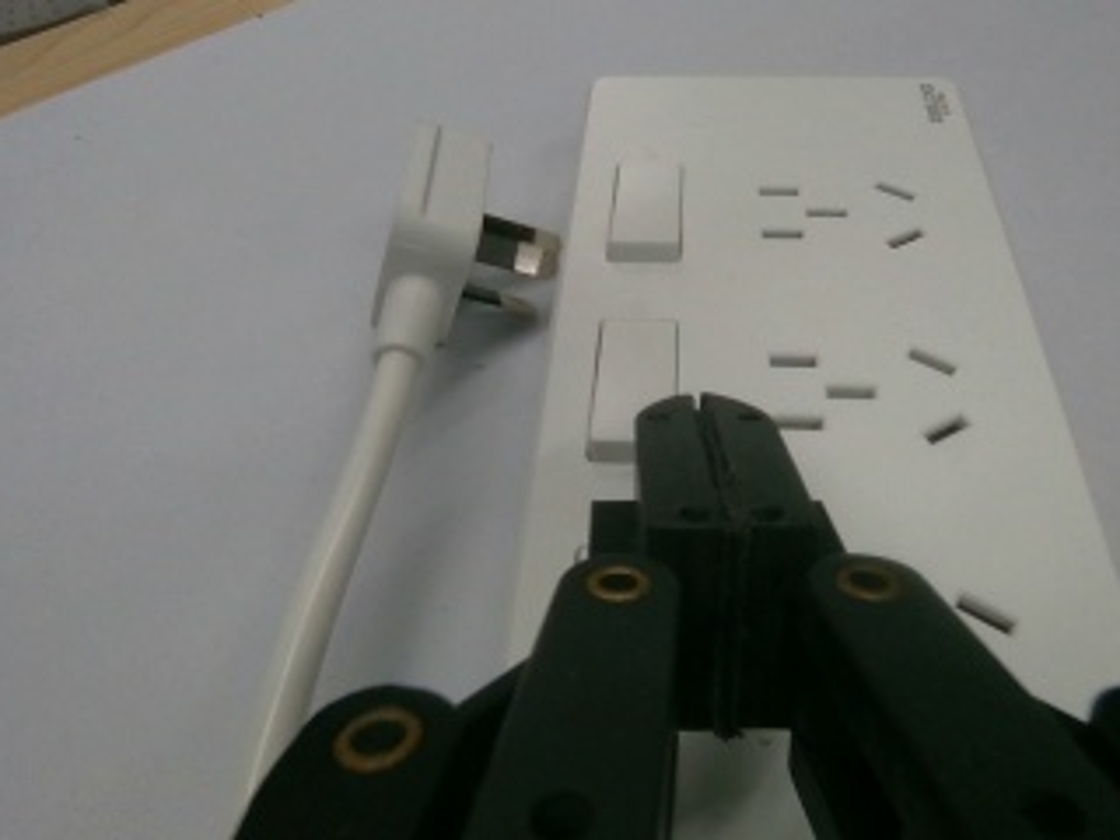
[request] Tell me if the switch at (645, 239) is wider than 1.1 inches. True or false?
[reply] False.
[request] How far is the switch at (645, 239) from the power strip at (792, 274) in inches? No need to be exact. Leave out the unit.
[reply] 1
